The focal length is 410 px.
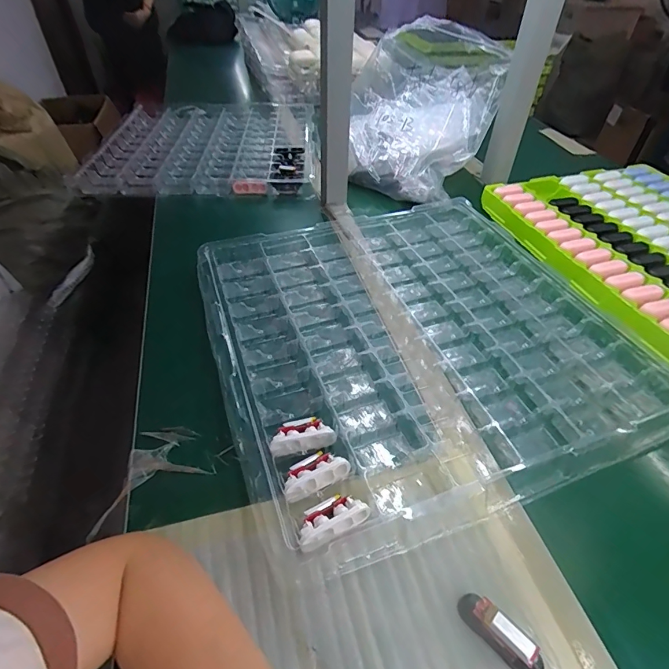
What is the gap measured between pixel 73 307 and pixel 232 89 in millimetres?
1582

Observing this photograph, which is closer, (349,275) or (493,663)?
(493,663)

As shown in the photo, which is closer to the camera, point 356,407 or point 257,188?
point 356,407

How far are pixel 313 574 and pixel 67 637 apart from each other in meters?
0.17

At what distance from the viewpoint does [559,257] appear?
630 mm

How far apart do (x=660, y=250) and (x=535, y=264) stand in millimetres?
222

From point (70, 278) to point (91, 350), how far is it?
0.847 feet

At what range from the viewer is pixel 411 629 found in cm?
30.5

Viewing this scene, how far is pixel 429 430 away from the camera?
431 millimetres

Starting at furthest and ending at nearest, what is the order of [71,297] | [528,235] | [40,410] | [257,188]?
1. [71,297]
2. [40,410]
3. [257,188]
4. [528,235]

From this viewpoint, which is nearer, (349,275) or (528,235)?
(349,275)

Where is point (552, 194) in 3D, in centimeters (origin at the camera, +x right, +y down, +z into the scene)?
(40.3, -25.9, 76.3)

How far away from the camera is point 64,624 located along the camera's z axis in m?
0.21

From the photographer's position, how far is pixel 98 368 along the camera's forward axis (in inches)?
54.13

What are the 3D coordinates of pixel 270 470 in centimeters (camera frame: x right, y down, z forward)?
(-5.5, 11.8, 35.6)

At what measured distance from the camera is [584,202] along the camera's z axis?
2.438 feet

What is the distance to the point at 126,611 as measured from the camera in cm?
24.4

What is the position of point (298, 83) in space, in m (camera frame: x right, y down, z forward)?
(-0.102, -0.720, 1.183)

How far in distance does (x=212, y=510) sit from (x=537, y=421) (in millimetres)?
334

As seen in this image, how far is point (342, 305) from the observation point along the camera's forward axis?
527mm

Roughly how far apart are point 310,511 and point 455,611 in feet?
0.44

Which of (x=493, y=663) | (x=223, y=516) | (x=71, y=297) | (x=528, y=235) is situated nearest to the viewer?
(x=493, y=663)

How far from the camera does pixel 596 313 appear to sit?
52.0 centimetres
